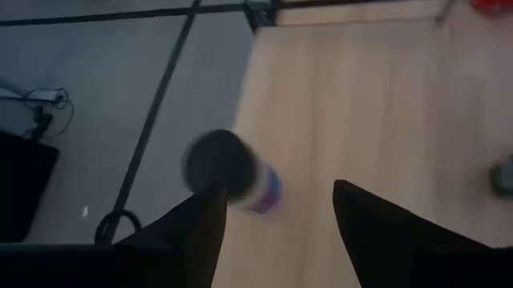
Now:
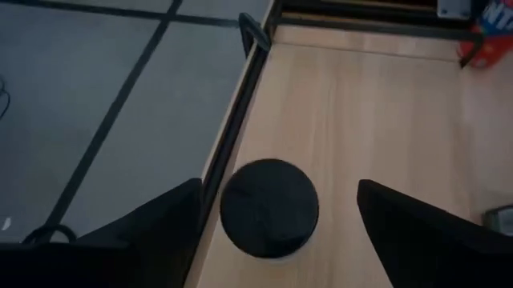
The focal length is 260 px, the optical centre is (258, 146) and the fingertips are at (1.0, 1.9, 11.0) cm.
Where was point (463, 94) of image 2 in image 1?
[437, 51]
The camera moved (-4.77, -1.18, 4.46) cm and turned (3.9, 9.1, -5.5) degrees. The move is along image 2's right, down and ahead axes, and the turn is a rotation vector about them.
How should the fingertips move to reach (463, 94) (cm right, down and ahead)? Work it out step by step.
Same point in image 1: (437, 51)
Lens distortion: small
With the camera's turn undone = (437, 51) rotated by (-3.9, -9.1, 5.5) degrees = (385, 92)
Parallax in x = 385 - 463 = -78 px
Pixels from centre = 385 - 258 = 127 px
Depth = (focal length × move right - pixels from centre × move ahead) / parallax = (260 × (-4.77) - 127 × 4.46) / (-78) = (-1240.2 - 566.42) / (-78) = -1806.62 / (-78) = 23.2 cm
Right of the camera ≈ 18.6 cm
Down from the camera ≈ -4.7 cm
Offset = (right, down, depth) - fingertips = (18.6, -4.7, 23.2) - (1.0, 1.9, 11.0) = (17.6, -6.6, 12.2) cm
Between the fingers? no
